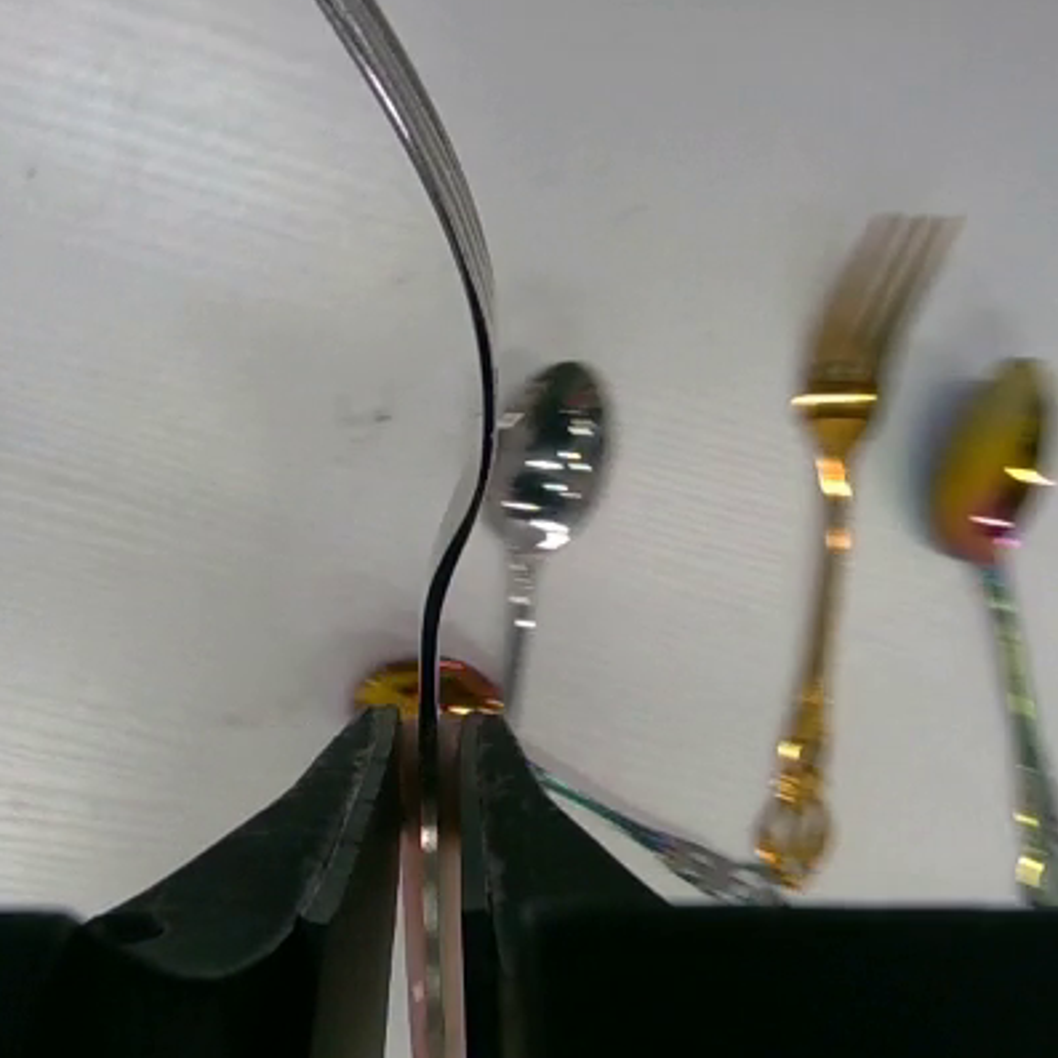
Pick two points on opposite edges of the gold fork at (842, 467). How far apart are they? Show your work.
Real span ≈ 20.1 cm
Endpoints: (760, 858), (896, 217)
Apparent span = √((896 - 760)² + (858 - 217)²) = 655 px
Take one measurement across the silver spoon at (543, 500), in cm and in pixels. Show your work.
Real span ≈ 10.0 cm
Endpoints: (512, 710), (564, 362)
Apparent span = √((564 - 512)² + (710 - 362)²) = 352 px
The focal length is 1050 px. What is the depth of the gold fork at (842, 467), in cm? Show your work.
Distance = focal length × real span / apparent span = 1050 × 20.1 / 655 = 32.2 cm
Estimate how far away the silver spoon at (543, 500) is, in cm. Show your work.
Distance = focal length × real span / apparent span = 1050 × 10.0 / 352 = 29.8 cm
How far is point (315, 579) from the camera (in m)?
0.284
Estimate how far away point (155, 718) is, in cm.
28.2
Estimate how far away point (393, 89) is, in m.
0.261
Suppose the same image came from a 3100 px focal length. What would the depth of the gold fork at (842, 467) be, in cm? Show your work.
Distance = focal length × real span / apparent span = 3100 × 20.1 / 655 = 95.1 cm
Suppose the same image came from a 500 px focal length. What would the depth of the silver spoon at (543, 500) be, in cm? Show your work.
Distance = focal length × real span / apparent span = 500 × 10.0 / 352 = 14.2 cm
